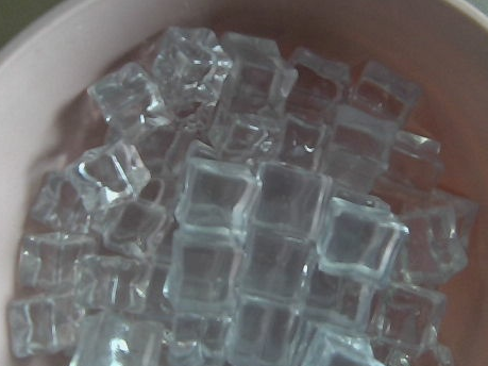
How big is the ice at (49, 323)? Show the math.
Actual size ≈ 2.2 cm
Edges: (10, 327), (79, 321)
Apparent size = √((79 − 10)² + (327 − 321)²) = 69 px
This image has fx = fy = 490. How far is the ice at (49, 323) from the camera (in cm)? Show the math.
Depth = focal length × actual size ÷ apparent size = 490 × 2.2 ÷ 69 = 15.6 cm
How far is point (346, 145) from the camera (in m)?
0.178
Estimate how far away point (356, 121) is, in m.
0.179
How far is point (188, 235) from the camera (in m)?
0.166
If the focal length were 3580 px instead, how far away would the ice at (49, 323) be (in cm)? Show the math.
Depth = focal length × actual size ÷ apparent size = 3580 × 2.2 ÷ 69 = 114.1 cm
